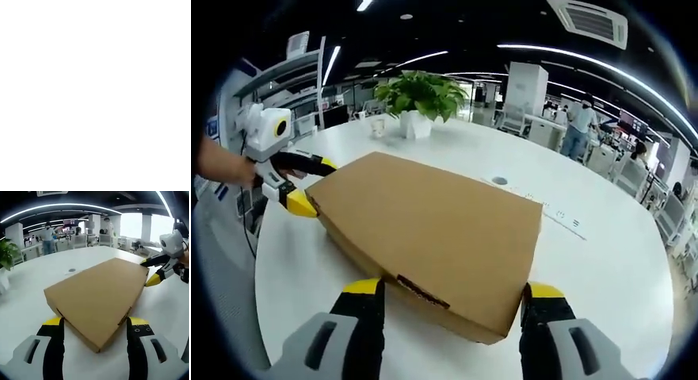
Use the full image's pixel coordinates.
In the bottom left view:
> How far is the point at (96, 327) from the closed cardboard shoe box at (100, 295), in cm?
About 6.0 cm apart.
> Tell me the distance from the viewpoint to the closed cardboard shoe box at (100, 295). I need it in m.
The camera is 0.143 m from the closed cardboard shoe box at (100, 295).
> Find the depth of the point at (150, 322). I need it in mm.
Roughly 180 mm.
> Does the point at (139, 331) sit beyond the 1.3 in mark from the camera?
Yep.
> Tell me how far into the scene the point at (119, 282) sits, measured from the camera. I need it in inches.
Roughly 6.9 in from the viewpoint.
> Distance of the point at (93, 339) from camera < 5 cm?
Nope.
